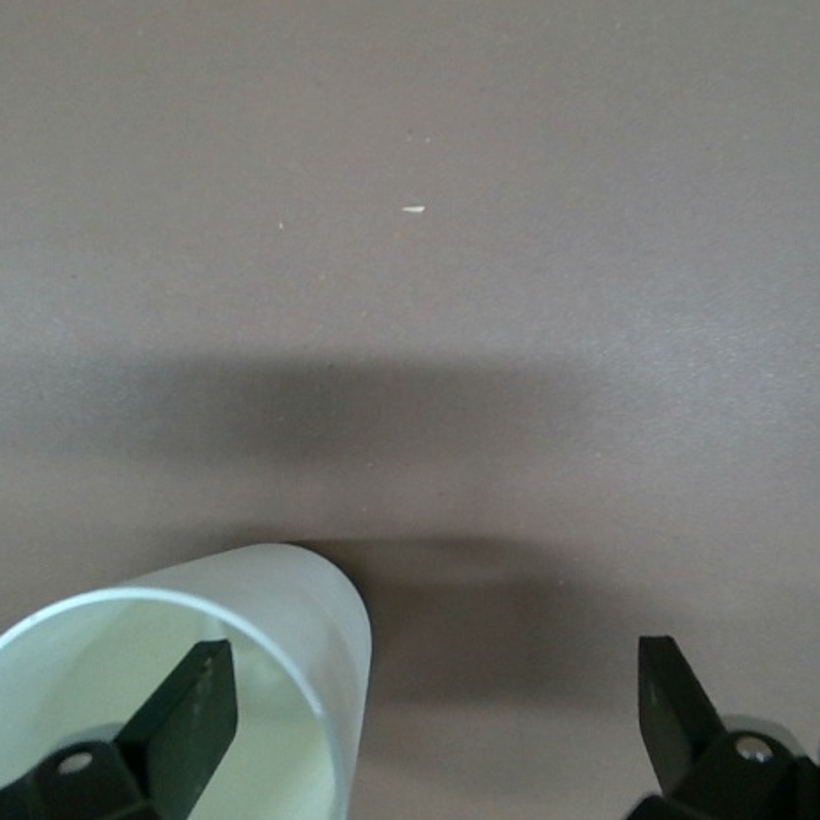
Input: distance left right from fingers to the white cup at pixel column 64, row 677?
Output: 7.8 cm left
